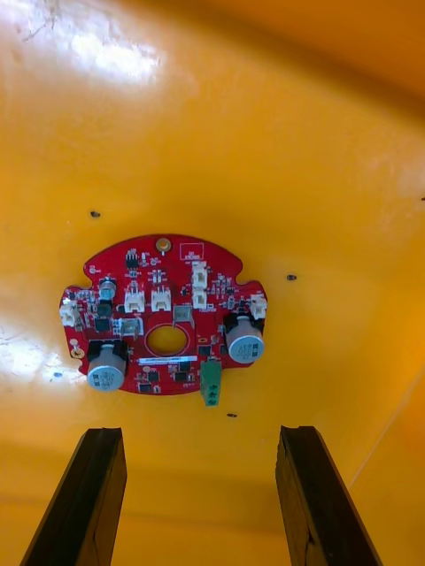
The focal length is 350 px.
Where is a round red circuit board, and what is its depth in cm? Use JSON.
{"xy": [169, 314], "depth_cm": 15.4}
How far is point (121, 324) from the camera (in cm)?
15.3
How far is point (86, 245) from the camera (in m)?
0.15
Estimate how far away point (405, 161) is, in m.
0.15
